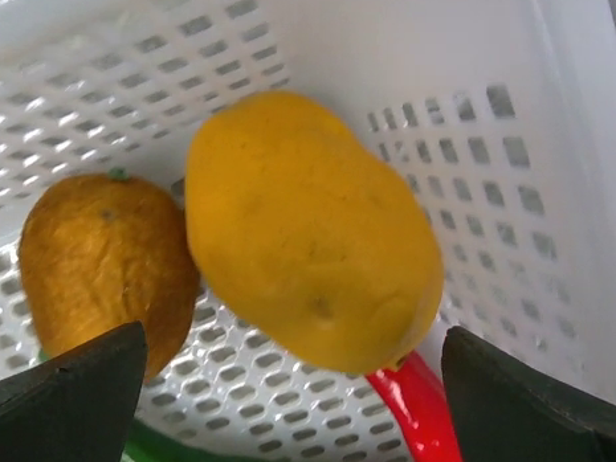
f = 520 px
Input: What's the sideways correction so the jaws line up with the yellow fruit at [311, 237] (cm)?
Output: 0.6 right
Input: Which side of the fingers is the white basket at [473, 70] on, and how far over (cm)?
Output: 3.8 right
Input: how far do the fingers have to go forward to get to the white basket
I need it in cm. Digits only.
Output: 1.5
Input: Along the approach direction, how far must the gripper still advance to reach the yellow fruit at [311, 237] (cm)? Digits only.
Output: 0.9
